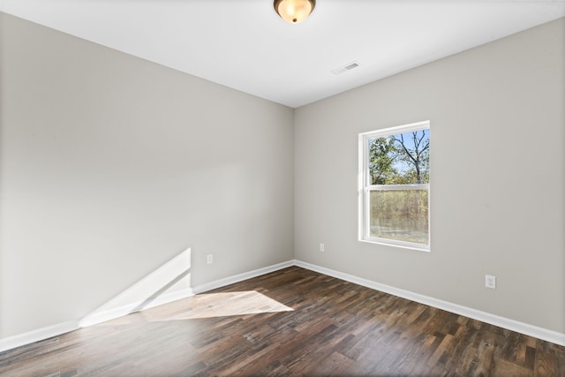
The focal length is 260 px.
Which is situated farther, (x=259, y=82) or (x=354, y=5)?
(x=259, y=82)

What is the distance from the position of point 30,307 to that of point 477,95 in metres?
4.55

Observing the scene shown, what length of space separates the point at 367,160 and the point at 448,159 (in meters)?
1.04

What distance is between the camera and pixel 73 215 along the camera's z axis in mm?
2428

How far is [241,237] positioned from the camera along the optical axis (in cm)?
378

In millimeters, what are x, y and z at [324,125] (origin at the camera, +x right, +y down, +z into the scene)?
(658, -983, 4074)

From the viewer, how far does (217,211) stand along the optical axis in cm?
352

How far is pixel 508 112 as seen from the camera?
2430 mm

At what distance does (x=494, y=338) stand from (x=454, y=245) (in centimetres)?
86

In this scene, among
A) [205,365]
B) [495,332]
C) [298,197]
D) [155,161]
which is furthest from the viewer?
[298,197]

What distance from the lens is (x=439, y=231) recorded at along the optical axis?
2869 mm

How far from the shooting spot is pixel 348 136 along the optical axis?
3.76 metres

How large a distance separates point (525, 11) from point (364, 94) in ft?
5.50

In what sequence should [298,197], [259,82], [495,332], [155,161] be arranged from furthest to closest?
[298,197]
[259,82]
[155,161]
[495,332]

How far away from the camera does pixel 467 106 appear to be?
2666 mm

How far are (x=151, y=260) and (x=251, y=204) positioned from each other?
1.53 meters

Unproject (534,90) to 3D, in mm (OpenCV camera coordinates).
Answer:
(2233, -868, 2301)

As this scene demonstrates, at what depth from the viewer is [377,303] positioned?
2973 mm

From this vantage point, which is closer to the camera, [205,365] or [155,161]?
[205,365]

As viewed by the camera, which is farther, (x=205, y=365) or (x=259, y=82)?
(x=259, y=82)

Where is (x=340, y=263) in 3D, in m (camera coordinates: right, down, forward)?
(0.85, 1.11, 3.83)

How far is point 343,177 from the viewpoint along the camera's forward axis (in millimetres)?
3812

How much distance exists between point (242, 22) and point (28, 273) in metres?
2.83
